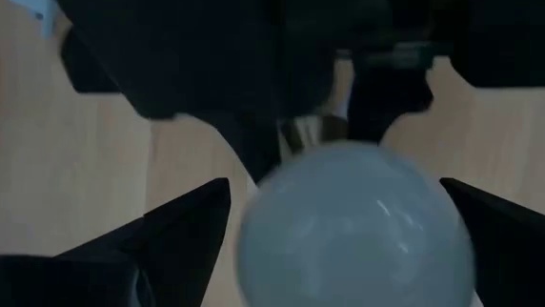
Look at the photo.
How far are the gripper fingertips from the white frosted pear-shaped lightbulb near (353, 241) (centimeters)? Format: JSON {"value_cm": 3.2}
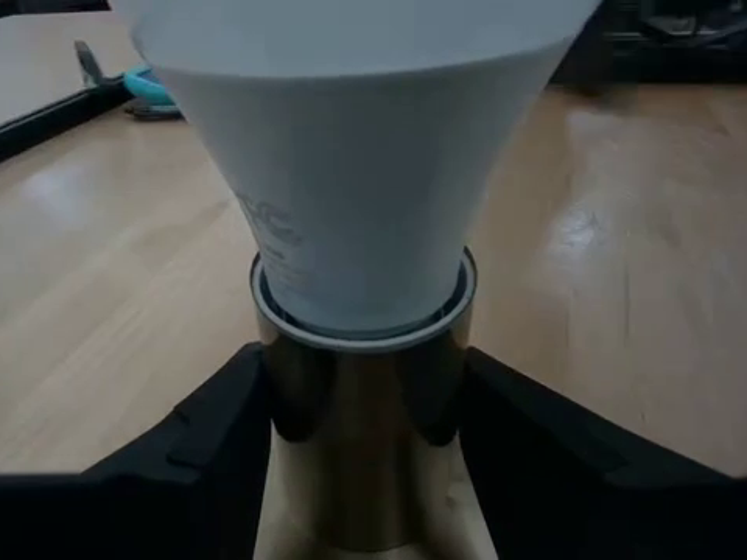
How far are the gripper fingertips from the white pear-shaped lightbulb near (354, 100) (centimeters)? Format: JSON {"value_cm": 7.4}
